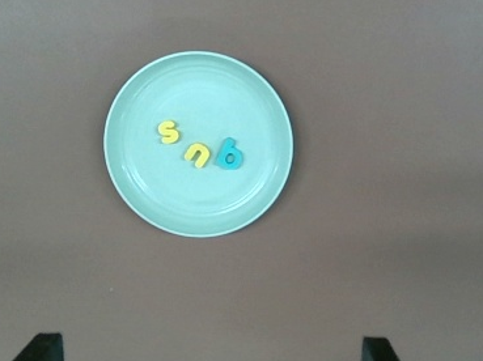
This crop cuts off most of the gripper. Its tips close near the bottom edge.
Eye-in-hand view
> Please report the distance between the lens and the blue plate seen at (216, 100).
[a] 54.4 cm
[b] 36.9 cm
a
> Would lining up on the blue plate mean heading right?
[a] No
[b] Yes
a
